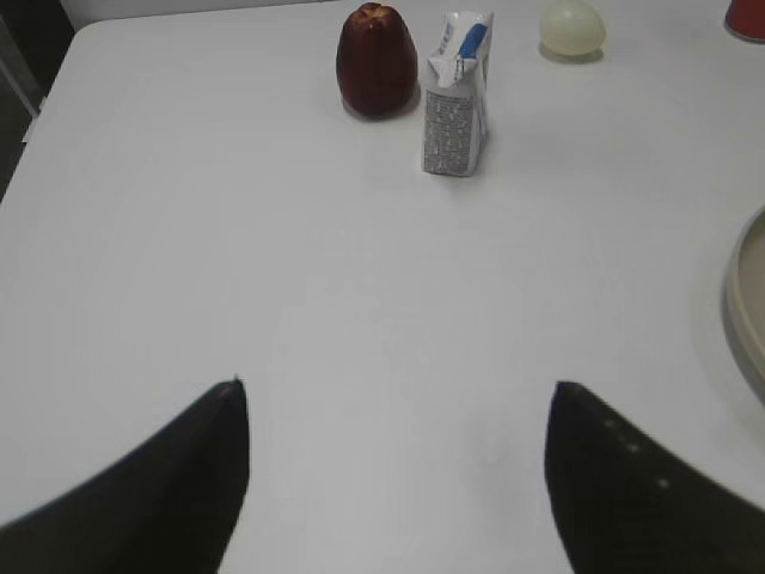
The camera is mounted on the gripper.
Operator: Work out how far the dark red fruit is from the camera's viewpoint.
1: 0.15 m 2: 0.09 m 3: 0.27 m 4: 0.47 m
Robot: 4: 0.47 m
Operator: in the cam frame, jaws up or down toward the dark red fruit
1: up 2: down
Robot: 1: up
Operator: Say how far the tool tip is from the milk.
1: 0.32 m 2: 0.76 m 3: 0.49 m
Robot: 1: 0.32 m
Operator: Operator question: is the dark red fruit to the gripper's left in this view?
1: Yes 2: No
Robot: 1: Yes
